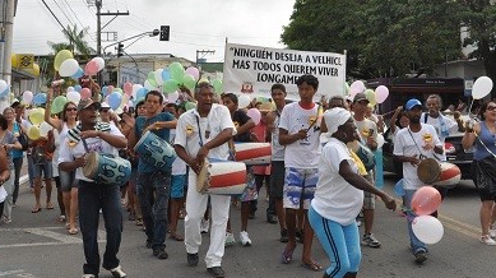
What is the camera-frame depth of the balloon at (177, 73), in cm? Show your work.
Edge pixels: (177, 62), (178, 82)
Actual span across the view ~ 30.6 cm
Span in the image = sqrt((178 - 177)**2 + (82 - 62)**2) = 20 px
Focal length ~ 630 px
Distance from the camera = focal length * actual span / span in the image = 630 * 30.6 / 20 = 963.9 cm
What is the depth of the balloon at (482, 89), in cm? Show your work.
Edge pixels: (482, 76), (482, 98)
Actual span across the view ~ 29.1 cm
Span in the image = 98 - 76 = 22 px
Distance from the camera = focal length * actual span / span in the image = 630 * 29.1 / 22 = 833.3 cm
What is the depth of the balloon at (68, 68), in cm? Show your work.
Edge pixels: (58, 68), (79, 68)
Actual span across the view ~ 31.7 cm
Span in the image = 79 - 58 = 21 px
Distance from the camera = focal length * actual span / span in the image = 630 * 31.7 / 21 = 951.0 cm
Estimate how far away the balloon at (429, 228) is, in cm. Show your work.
Edge pixels: (411, 229), (444, 229)
Actual span across the view ~ 23.4 cm
Span in the image = 444 - 411 = 33 px
Distance from the camera = focal length * actual span / span in the image = 630 * 23.4 / 33 = 446.7 cm
